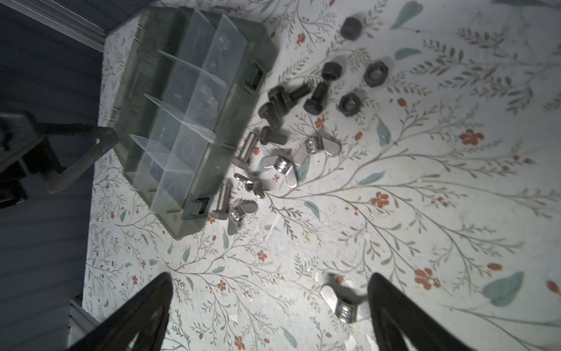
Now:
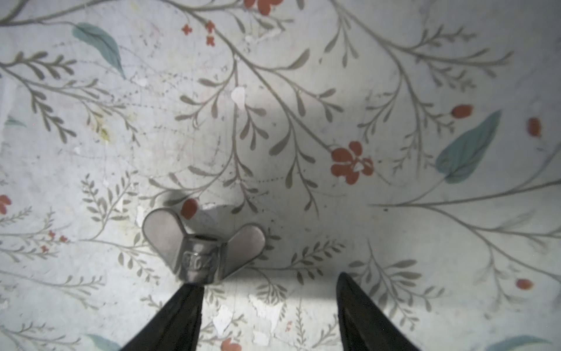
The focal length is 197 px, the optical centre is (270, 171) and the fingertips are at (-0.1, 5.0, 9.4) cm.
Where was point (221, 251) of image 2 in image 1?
[354, 311]
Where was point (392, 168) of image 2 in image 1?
[452, 287]
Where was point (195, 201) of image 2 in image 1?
[342, 276]
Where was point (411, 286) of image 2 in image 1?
out of view
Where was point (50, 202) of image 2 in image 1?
[281, 261]
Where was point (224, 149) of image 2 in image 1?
[358, 257]
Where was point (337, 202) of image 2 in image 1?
[419, 297]
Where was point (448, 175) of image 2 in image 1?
[492, 300]
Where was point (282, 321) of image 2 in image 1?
out of view
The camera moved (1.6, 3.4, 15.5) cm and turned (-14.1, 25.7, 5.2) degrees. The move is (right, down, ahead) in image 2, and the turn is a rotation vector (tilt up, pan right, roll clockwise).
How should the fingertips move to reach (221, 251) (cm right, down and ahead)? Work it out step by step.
Match in image 1: (354, 311)
Lens distortion: small
Corrected for the turn = (354, 311) rotated by (14.1, -25.7, -5.2) degrees = (265, 237)
Parallax in x = 265 − 221 = 44 px
Pixels from centre = 265 − 270 = -5 px
Depth = (focal length × move right − pixels from centre × move ahead) / parallax = (197 × 1.6 − (-5) × 15.5) / 44 = (315.2 − (-77.5)) / 44 = 392.7 / 44 = 8.9 cm
Right of the camera ≈ -2.2 cm
Down from the camera ≈ 3.4 cm
Offset = (right, down, depth) − fingertips = (-2.2, 3.4, 8.9) − (-0.1, 5.0, 9.4) = (-2.1, -1.6, -0.5) cm
Is that point where the fingertips would close? maybe
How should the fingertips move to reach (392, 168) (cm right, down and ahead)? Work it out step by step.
Match in image 1: (452, 287)
Lens distortion: small
Corrected for the turn = (452, 287) rotated by (14.1, -25.7, -5.2) degrees = (327, 202)
Parallax in x = 327 − 392 = -65 px
Pixels from centre = 327 − 270 = 57 px
Depth = (focal length × move right − pixels from centre × move ahead) / parallax = (197 × 1.6 − 57 × 15.5) / (-65) = (315.2 − 883.5) / (-65) = -568.3 / (-65) = 8.7 cm
Right of the camera = (x − centre x) × depth / focal length = (392 − 270) × 8.7 / 197 = 5.4 cm
Down from the camera = (y − centre y) × depth / focal length = (168 − 171) × 8.7 / 197 = -0.1 cm
Offset = (right, down, depth) − fingertips = (5.4, -0.1, 8.7) − (-0.1, 5.0, 9.4) = (5.5, -5.1, -0.7) cm
Is that point where the fingertips would close? no
